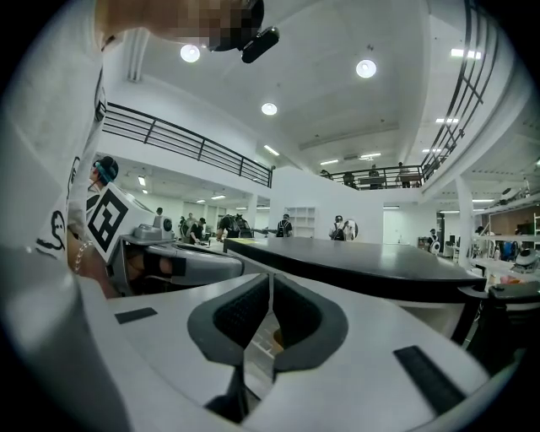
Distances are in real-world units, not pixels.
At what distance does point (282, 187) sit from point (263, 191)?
78.4 centimetres

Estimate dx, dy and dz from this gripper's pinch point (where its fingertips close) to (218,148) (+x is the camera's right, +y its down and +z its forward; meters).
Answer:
(-1.657, -2.048, 3.498)

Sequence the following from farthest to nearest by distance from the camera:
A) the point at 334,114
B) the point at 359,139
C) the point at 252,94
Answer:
the point at 359,139
the point at 334,114
the point at 252,94

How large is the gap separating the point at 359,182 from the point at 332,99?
3.04 m

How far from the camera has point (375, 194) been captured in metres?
2.82

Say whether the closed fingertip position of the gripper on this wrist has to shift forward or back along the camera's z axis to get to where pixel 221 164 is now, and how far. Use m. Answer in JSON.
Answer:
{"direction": "forward", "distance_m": 3.649}

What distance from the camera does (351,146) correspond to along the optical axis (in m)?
4.99

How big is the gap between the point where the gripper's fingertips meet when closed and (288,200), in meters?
4.32

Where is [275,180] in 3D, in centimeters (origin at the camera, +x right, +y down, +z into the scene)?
(17.8, -129.4, 502.8)

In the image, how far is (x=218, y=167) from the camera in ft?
11.93

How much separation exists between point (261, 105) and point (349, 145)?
4216 mm

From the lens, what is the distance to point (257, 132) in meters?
4.70

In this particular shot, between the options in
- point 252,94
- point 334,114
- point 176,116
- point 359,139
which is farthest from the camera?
point 359,139

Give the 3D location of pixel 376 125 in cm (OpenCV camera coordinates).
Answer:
(410.4, -338.3, 351.3)

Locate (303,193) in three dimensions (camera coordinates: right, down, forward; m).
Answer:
(1.047, -0.606, 4.041)

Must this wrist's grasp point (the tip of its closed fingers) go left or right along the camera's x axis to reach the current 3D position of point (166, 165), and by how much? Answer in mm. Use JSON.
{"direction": "left", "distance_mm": 2584}

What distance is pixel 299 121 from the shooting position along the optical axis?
420.7 centimetres

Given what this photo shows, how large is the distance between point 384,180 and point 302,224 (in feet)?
11.02

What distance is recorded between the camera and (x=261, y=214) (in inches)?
209.11

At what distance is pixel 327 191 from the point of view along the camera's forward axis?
11.630 ft

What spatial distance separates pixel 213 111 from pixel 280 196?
373.5 cm

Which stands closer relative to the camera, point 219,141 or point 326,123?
point 219,141

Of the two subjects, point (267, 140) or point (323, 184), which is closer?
point (323, 184)

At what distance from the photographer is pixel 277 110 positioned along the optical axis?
376.7 centimetres

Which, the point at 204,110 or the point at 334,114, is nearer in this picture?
the point at 204,110

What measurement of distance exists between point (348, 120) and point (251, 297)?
19.194 ft

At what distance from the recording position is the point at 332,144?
203.03 inches
